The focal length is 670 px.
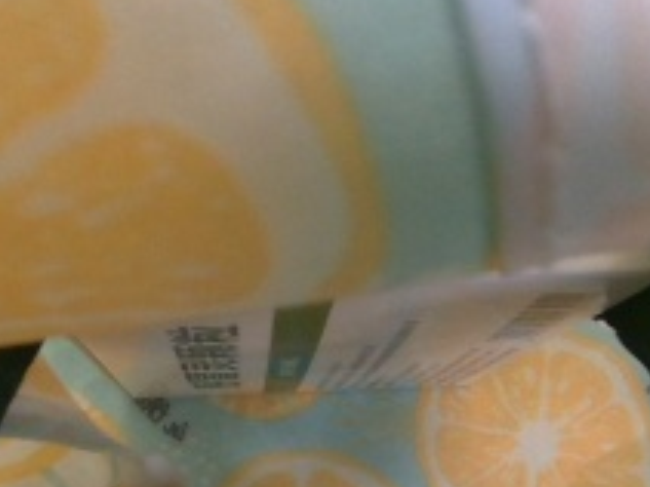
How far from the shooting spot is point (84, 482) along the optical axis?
0.13 metres

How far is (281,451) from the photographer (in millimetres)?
141

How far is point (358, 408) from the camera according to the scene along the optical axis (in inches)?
5.78

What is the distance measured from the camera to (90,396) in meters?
0.14

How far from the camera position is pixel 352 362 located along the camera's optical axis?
113 mm

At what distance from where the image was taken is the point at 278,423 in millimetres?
143

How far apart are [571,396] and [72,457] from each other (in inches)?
4.23

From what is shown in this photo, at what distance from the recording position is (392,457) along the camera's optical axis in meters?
0.14

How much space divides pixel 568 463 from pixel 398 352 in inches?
2.42

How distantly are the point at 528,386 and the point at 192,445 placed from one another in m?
0.07

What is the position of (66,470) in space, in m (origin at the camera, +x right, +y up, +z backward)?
(-0.052, -0.045, -0.131)

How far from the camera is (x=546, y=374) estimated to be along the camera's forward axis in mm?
153

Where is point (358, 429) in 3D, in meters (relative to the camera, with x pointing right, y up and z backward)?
(0.007, -0.040, -0.145)

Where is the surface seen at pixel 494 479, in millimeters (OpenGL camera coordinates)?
(35, -49, -143)

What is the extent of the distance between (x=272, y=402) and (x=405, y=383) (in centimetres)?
2.9

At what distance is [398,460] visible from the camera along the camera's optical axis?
0.14 m
